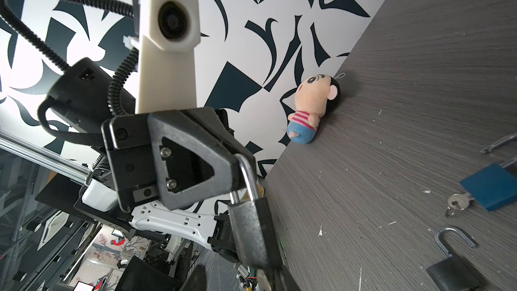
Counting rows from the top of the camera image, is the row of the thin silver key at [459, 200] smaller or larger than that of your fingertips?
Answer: smaller
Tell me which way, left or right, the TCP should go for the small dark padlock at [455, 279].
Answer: right
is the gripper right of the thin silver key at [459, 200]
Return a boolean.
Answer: false
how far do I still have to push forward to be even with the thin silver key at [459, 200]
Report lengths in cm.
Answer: approximately 11.9 centimetres
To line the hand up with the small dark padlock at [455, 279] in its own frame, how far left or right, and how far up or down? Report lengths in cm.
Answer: 21.6 centimetres right, 10.2 centimetres down
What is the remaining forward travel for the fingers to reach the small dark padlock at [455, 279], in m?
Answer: approximately 0.064 metres
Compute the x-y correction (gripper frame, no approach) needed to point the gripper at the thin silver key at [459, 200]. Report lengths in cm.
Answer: 25.0 centimetres right, 5.4 centimetres down
